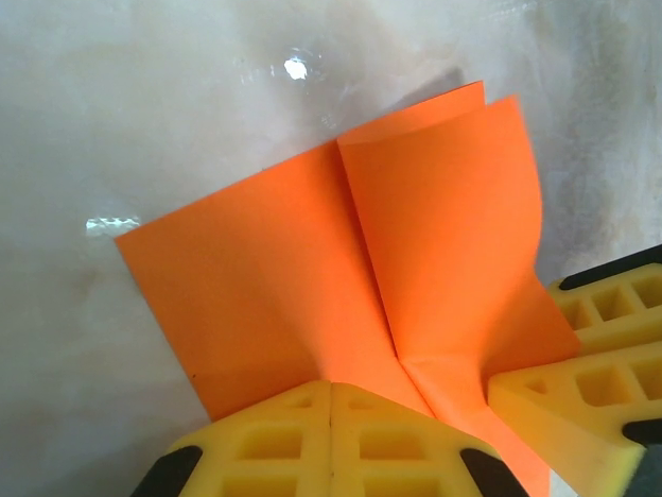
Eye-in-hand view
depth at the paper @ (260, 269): 80 mm
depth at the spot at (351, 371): 97 mm
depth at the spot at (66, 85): 58 mm
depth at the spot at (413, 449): 70 mm
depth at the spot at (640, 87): 210 mm
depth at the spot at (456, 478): 56 mm
